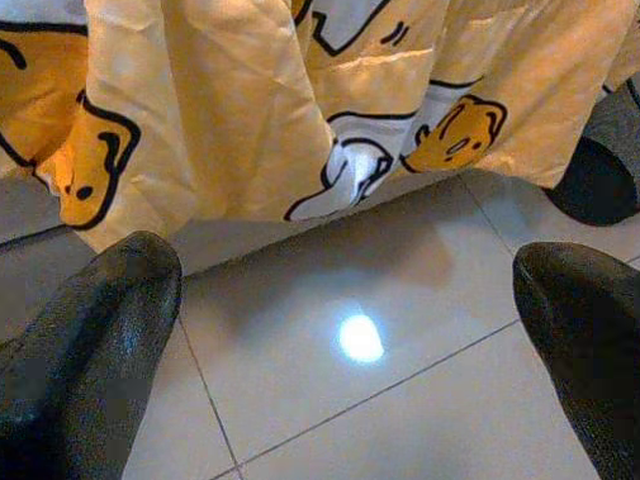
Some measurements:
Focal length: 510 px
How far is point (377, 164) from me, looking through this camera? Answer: approximately 0.486 m
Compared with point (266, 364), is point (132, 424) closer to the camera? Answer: yep
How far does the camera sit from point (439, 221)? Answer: approximately 0.862 m
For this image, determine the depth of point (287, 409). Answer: approximately 0.690 m
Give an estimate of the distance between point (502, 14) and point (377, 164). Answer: approximately 0.169 m
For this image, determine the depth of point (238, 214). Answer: approximately 0.456 m
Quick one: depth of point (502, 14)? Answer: approximately 0.442 m
